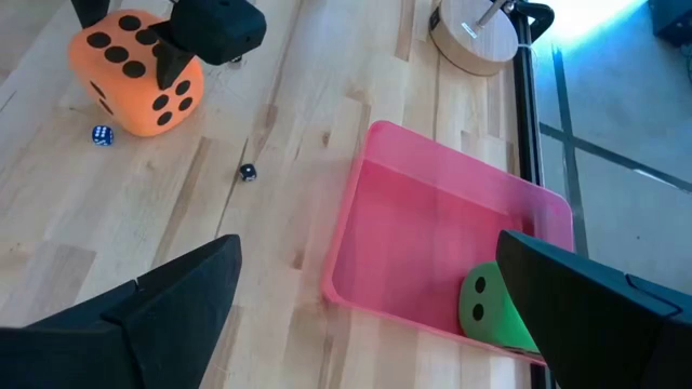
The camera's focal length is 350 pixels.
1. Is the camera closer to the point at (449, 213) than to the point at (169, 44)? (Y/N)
N.
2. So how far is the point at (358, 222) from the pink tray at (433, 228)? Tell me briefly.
About 9.2cm, straight-line.
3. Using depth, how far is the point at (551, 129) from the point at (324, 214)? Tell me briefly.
195.2cm
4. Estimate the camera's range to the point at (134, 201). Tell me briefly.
Depth: 32.4cm.
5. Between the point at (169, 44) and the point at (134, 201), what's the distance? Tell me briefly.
They're about 15.1cm apart.
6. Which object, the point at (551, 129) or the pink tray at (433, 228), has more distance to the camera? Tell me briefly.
The point at (551, 129) lies farther out.
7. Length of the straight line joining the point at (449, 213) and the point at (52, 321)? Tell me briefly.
Approximately 40.9cm.
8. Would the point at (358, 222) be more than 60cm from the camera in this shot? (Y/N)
N.
